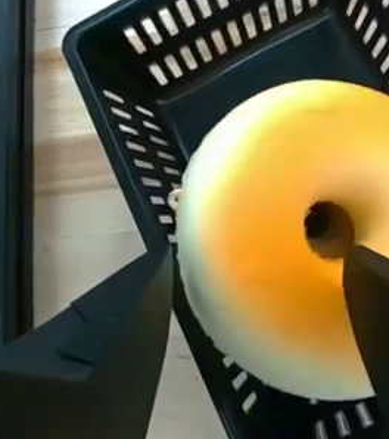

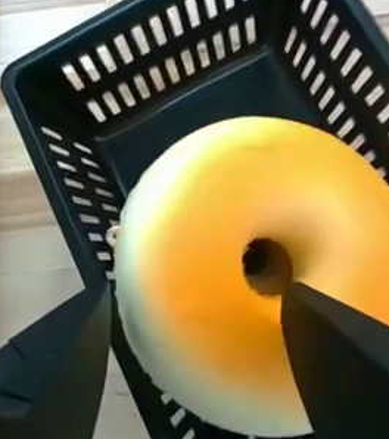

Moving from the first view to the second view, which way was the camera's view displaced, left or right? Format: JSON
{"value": "right"}
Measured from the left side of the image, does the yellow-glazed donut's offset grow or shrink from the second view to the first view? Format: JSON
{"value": "grow"}
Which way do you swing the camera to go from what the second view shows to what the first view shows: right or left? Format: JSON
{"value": "left"}
